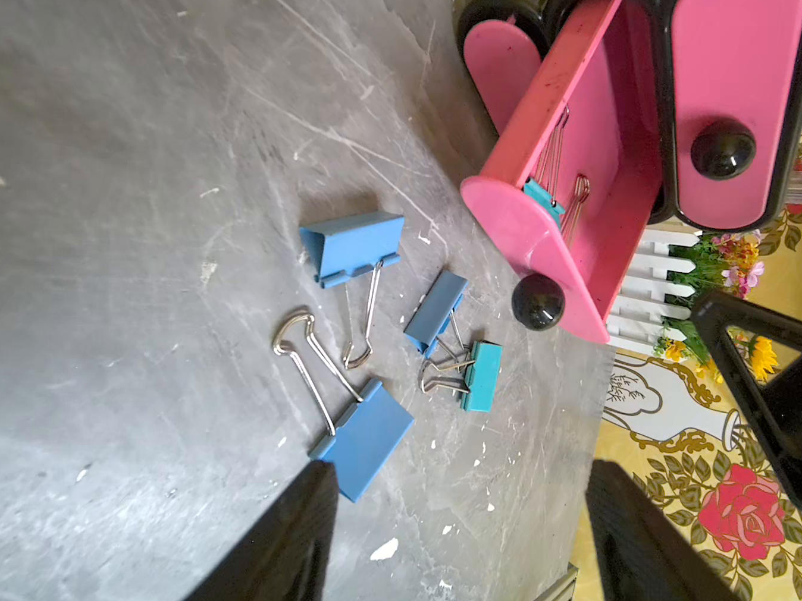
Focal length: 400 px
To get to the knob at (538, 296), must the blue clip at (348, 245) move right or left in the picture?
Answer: Right
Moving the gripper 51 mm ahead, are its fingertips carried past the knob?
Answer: Nope
